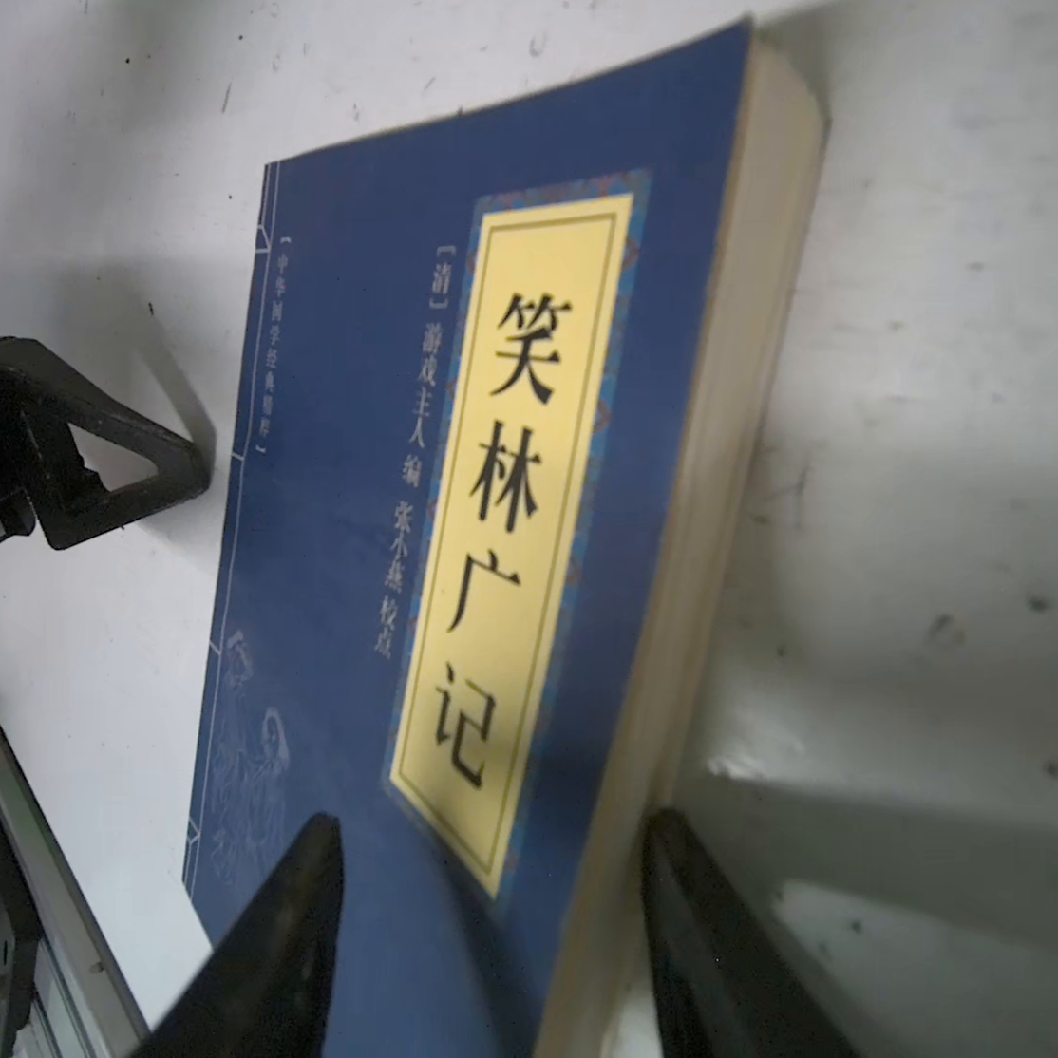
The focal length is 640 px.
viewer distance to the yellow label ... 0.091 metres
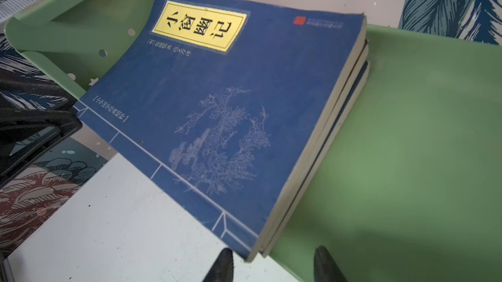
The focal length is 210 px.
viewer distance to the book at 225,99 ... 0.127 metres
